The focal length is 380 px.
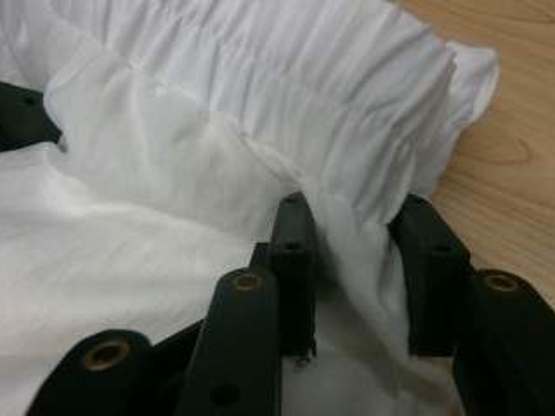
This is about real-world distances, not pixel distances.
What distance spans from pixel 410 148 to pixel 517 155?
0.049 meters

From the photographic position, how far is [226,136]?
0.353 feet

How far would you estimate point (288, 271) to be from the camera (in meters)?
0.074

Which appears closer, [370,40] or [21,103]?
[370,40]

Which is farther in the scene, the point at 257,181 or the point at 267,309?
the point at 257,181

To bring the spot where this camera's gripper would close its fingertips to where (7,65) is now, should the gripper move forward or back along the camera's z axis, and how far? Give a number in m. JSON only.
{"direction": "forward", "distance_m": 0.040}

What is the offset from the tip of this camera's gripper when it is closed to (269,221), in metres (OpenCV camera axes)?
(-0.022, -0.005, -0.001)

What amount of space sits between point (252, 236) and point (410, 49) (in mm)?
66

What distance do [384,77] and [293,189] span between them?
0.037m

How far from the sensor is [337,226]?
0.288 ft

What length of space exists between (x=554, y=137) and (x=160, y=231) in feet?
0.422

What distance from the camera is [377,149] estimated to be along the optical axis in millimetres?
89

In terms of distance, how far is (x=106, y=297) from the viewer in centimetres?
10.2

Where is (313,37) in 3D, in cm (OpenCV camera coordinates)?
(0.9, -4.2, 9.3)

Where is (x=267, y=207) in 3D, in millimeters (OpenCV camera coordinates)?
(-2, 0, 110)

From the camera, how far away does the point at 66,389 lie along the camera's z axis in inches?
2.11

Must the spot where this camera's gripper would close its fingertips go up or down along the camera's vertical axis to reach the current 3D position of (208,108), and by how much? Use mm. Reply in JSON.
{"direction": "up", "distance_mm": 37}

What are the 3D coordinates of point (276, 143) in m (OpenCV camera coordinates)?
(0.000, -0.017, 0.101)

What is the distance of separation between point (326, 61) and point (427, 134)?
0.104 feet

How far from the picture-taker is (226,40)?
10.2cm

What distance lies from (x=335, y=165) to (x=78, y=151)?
0.274ft

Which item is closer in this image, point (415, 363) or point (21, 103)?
point (415, 363)

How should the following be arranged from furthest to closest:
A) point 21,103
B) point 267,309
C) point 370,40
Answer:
1. point 21,103
2. point 370,40
3. point 267,309

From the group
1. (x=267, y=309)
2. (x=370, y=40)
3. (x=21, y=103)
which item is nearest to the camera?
(x=267, y=309)

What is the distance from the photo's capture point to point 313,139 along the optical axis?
9.5cm

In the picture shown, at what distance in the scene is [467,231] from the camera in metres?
0.107

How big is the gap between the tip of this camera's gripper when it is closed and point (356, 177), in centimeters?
2.7
